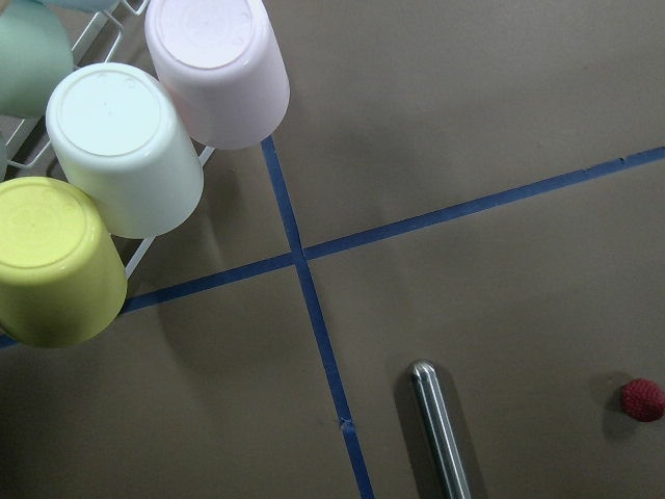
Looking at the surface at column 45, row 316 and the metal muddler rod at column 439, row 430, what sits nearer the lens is the surface at column 45, row 316.
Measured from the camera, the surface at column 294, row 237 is 37.3 cm away.
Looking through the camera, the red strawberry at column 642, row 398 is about 35.0 cm away.
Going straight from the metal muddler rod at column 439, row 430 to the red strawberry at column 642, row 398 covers 15.0 cm.
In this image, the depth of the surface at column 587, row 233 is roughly 37.5 cm.
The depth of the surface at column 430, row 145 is 37.5 cm.
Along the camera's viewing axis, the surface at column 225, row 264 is 37.2 cm out.
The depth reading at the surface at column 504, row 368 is 37.2 cm.
